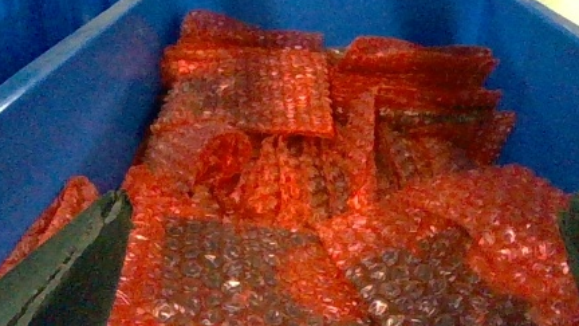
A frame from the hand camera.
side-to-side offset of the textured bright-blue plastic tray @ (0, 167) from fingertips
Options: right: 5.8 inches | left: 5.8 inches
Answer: left: 5.8 inches
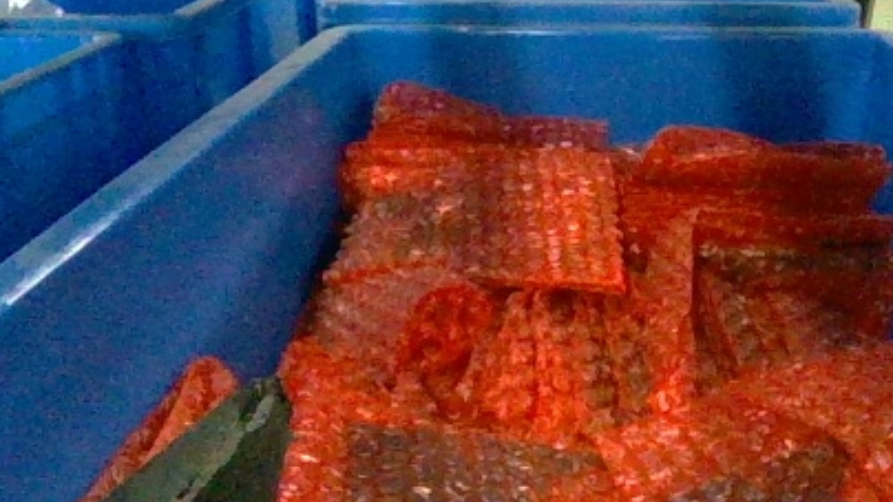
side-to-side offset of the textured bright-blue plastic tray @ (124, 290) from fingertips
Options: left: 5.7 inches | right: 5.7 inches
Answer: left: 5.7 inches
